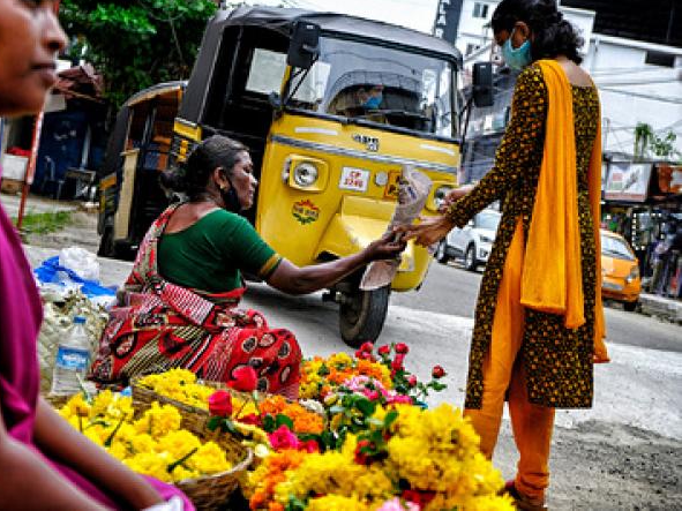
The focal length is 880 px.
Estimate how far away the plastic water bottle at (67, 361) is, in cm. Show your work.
Endpoints: (80, 315), (66, 397)
Physical size ≈ 38.7 cm
Size in pixels = sqrt((80 - 66)^2 + (397 - 315)^2) = 83 px
Distance from the camera = focal length * physical size / size in pixels = 880 * 38.7 / 83 = 410.3 cm
